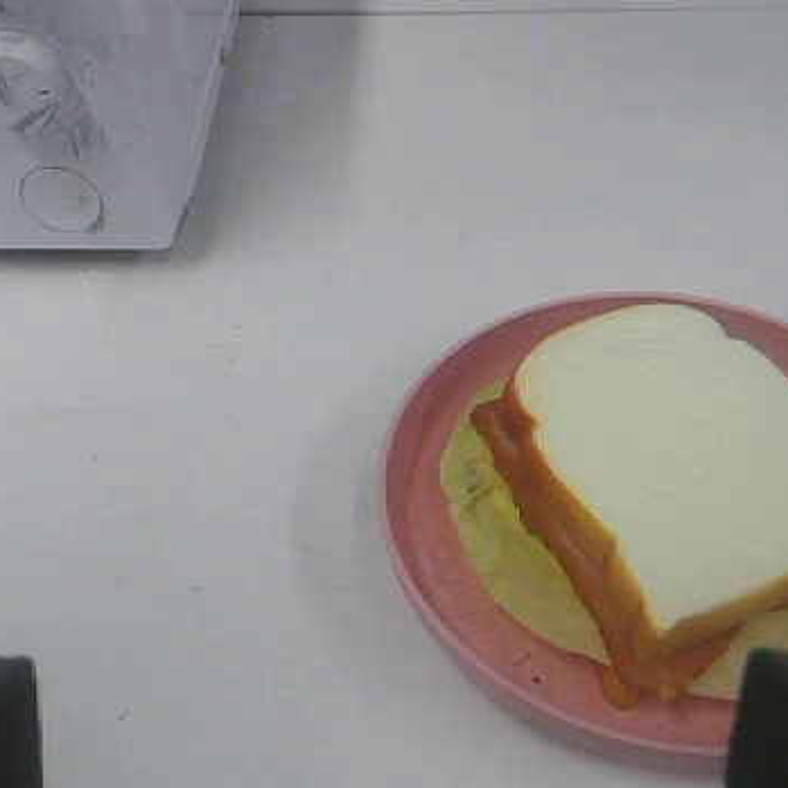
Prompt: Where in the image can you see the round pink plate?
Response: 443,565

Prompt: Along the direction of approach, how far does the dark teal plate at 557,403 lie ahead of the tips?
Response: I'd need a view that shows the dark teal plate, and this one doesn't.

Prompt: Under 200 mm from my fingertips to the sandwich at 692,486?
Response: Nope.

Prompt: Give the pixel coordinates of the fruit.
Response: I don't see any fruit in this image.

